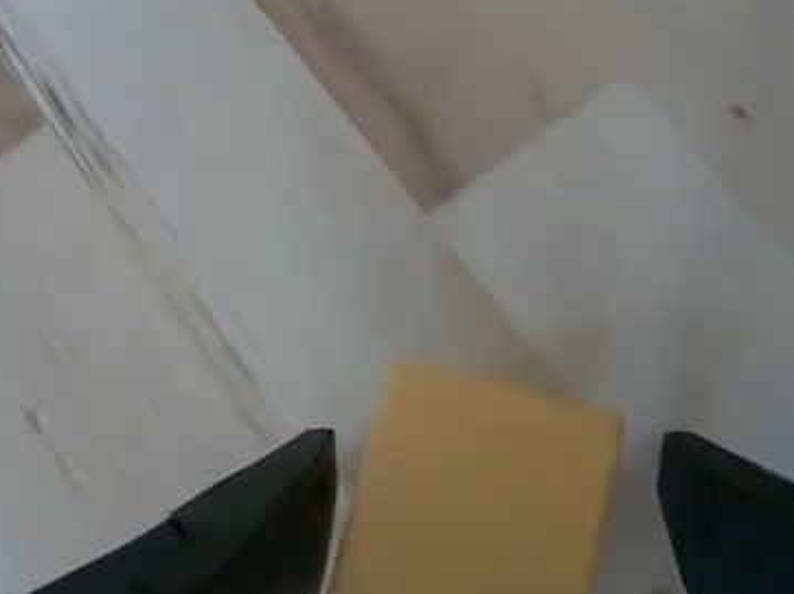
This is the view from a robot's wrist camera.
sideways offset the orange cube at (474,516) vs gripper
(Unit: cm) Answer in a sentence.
The horizontal offset in the image from the tool tip to the orange cube at (474,516) is 0.7 centimeters left.
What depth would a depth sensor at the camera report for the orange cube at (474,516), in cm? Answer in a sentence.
The camera is separated from the orange cube at (474,516) by 8.6 centimeters.
